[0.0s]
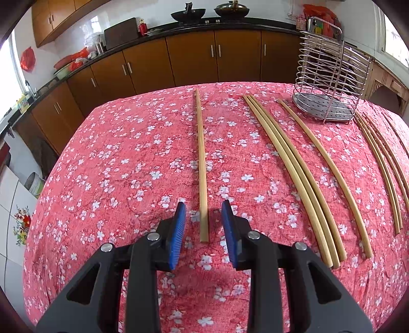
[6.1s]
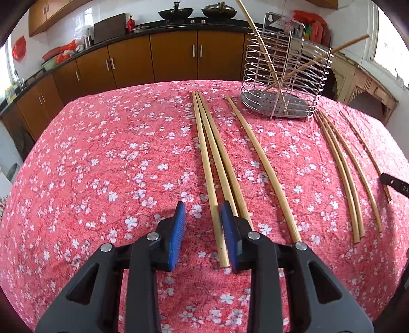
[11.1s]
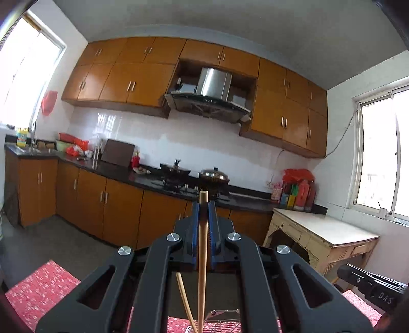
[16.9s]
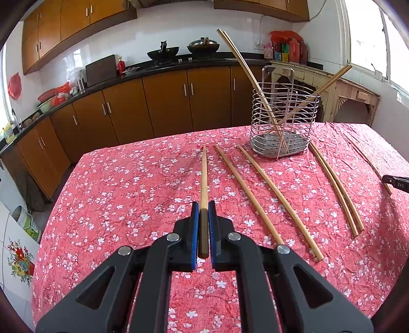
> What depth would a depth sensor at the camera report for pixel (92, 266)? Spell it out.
thirteen centimetres
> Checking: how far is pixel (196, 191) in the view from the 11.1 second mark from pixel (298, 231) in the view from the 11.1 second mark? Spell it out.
ninety-one centimetres
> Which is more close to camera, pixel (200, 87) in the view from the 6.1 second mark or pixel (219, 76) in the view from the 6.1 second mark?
pixel (200, 87) in the view from the 6.1 second mark
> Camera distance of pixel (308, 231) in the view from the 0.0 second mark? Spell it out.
ten centimetres
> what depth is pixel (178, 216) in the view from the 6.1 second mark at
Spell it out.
nine centimetres
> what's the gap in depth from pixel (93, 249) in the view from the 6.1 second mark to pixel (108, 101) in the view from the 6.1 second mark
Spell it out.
sixteen centimetres
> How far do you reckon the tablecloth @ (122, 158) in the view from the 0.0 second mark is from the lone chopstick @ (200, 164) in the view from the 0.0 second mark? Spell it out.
ten centimetres
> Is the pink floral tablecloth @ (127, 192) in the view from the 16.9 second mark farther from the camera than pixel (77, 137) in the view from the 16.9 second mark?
no
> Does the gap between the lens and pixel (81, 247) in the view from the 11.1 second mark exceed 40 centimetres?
yes
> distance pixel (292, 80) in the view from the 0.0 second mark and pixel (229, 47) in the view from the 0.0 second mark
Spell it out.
sixty-five centimetres
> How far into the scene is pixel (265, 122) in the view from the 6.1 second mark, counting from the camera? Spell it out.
twenty-one centimetres
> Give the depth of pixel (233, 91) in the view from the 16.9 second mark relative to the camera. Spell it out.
one hundred twenty-six centimetres
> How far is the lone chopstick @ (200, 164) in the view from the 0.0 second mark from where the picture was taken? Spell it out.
fifteen centimetres
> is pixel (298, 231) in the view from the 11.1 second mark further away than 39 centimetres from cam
yes
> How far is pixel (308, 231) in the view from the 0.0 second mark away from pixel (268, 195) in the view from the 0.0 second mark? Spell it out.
five centimetres
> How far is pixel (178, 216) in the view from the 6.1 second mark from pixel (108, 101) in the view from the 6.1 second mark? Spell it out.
twenty-eight centimetres
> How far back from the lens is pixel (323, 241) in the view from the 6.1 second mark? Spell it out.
ten centimetres
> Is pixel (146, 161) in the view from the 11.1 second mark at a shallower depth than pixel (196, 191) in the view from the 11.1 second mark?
no
